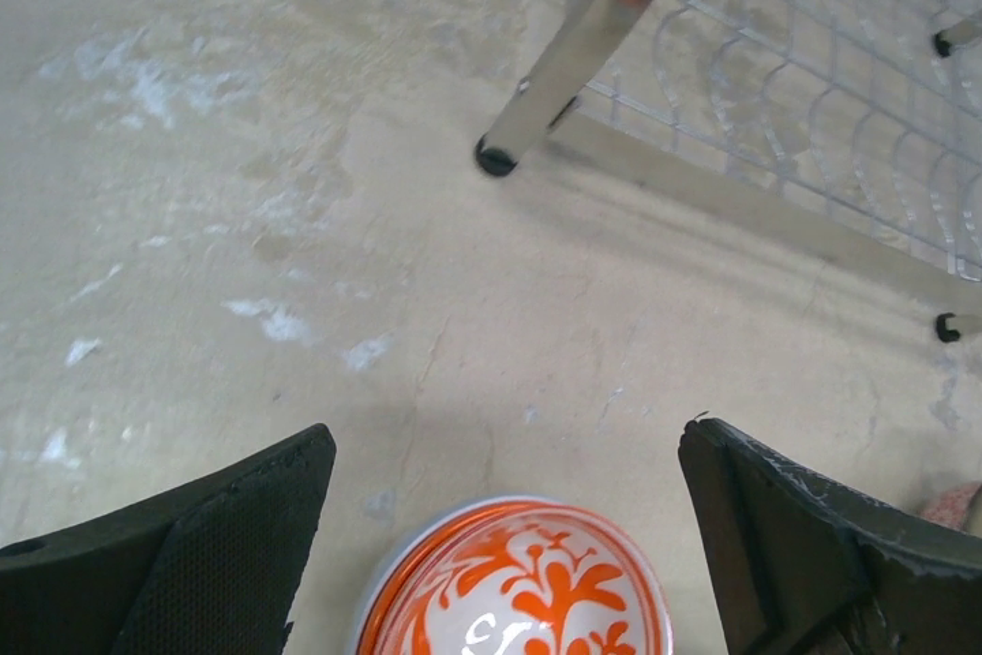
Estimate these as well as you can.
- the orange-and-white bowl at [521, 579] depth value: 23.7 cm
